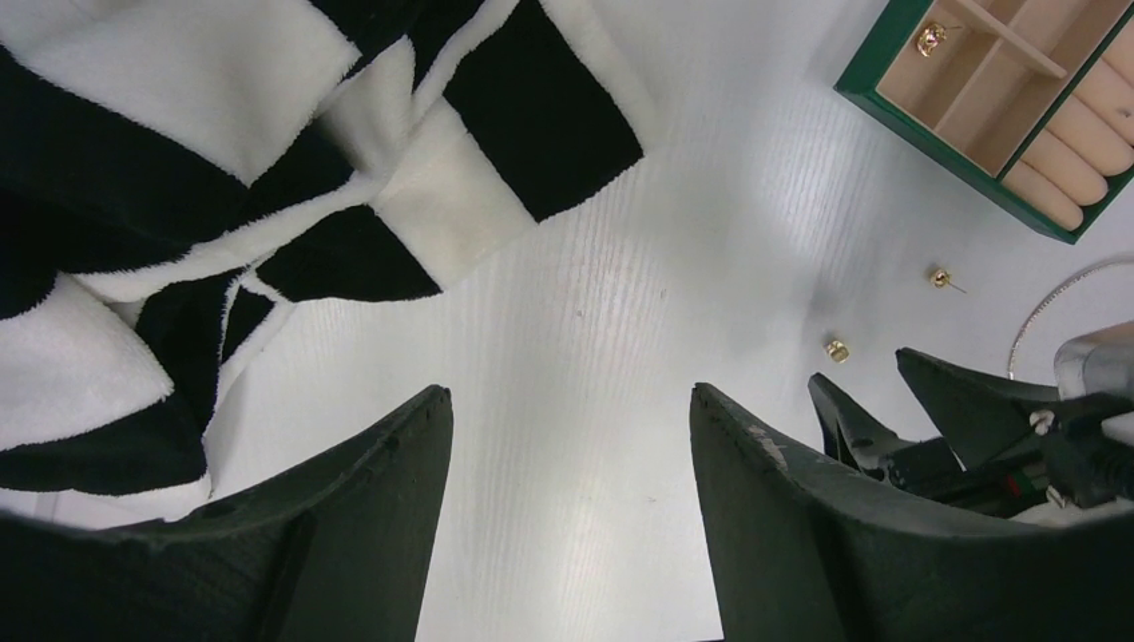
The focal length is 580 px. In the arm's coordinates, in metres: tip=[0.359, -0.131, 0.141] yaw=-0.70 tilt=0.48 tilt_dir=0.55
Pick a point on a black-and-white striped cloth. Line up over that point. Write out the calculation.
Black-and-white striped cloth: pixel (273, 154)
Going straight down, the gripper lands at: (525, 245)
Gap right in the picture ≈ -0.075 m
Gap up in the picture ≈ 0.055 m
Picture right, in the arm's axes = (cos(yaw), sin(yaw)) = (cos(-0.70), sin(-0.70)) = (0.765, -0.644)
Picture up, in the arm's axes = (-sin(yaw), cos(yaw)) = (0.644, 0.765)
Move = gap right × picture right + gap up × picture up = -0.075 × (0.765, -0.644) + 0.055 × (0.644, 0.765) = (-0.022, 0.090) m
Target = tip + move = (0.359, -0.131) + (-0.022, 0.090) = (0.337, -0.041) m
Distance to move = √((-0.022)² + 0.090²) = 0.093 m
Lined up already (within 0.02 m)? 0.093 ≥ 0.02, so no
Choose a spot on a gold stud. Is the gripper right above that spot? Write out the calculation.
Gold stud: pixel (931, 36)
Going straight down, the gripper lands at: (525, 245)
Gap right in the picture ≈ 0.179 m
Gap up in the picture ≈ 0.087 m
Picture right, in the arm's axes = (cos(yaw), sin(yaw)) = (cos(-0.70), sin(-0.70)) = (0.765, -0.644)
Picture up, in the arm's axes = (-sin(yaw), cos(yaw)) = (0.644, 0.765)
Move = gap right × picture right + gap up × picture up = 0.179 × (0.765, -0.644) + 0.087 × (0.644, 0.765) = (0.193, -0.049) m
Target = tip + move = (0.359, -0.131) + (0.193, -0.049) = (0.552, -0.180) m
Distance to move = √(0.193² + (-0.049)²) = 0.199 m
Lined up (within 0.02 m)? 0.199 ≥ 0.02, so no
